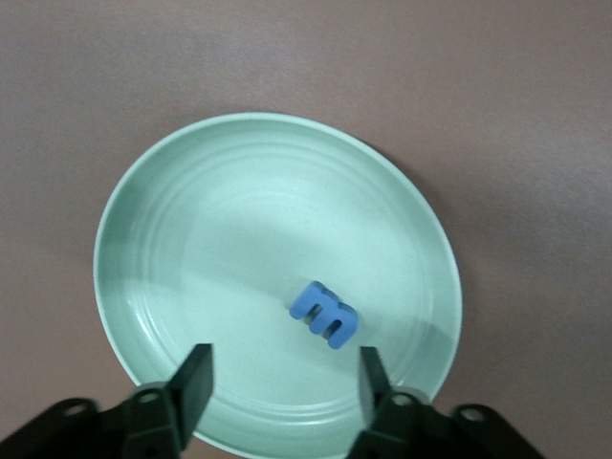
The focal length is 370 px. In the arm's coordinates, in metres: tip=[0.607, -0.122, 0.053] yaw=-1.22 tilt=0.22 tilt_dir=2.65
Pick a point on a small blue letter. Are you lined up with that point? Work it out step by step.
Small blue letter: at (323, 313)
Going straight down, the gripper lands at: (304, 323)
Error right in the image ≈ 0.012 m
Error up in the image ≈ 0.009 m
Image right, in the arm's axes = (cos(yaw), sin(yaw)) = (cos(-1.22), sin(-1.22)) = (0.344, -0.939)
Image up, in the arm's axes = (-sin(yaw), cos(yaw)) = (0.939, 0.344)
Move = error right × image right + error up × image up = 0.012 × (0.344, -0.939) + 0.009 × (0.939, 0.344) = (0.013, -0.008) m
Target = tip + move = (0.607, -0.122) + (0.013, -0.008) = (0.620, -0.130) m
Length of the move = √(0.013² + (-0.008)²) = 0.015 m
Lined up (within 0.02 m)? 0.015 < 0.02, so yes
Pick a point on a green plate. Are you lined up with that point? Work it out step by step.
Green plate: at (190, 190)
Going straight down, the gripper lands at: (304, 323)
Error right in the image ≈ -0.064 m
Error up in the image ≈ 0.076 m
Image right, in the arm's axes = (cos(yaw), sin(yaw)) = (cos(-1.22), sin(-1.22)) = (0.344, -0.939)
Image up, in the arm's axes = (-sin(yaw), cos(yaw)) = (0.939, 0.344)
Move = error right × image right + error up × image up = -0.064 × (0.344, -0.939) + 0.076 × (0.939, 0.344) = (0.049, 0.086) m
Target = tip + move = (0.607, -0.122) + (0.049, 0.086) = (0.656, -0.036) m
Length of the move = √(0.049² + 0.086²) = 0.099 m
Lined up (within 0.02 m)? 0.099 ≥ 0.02, so no
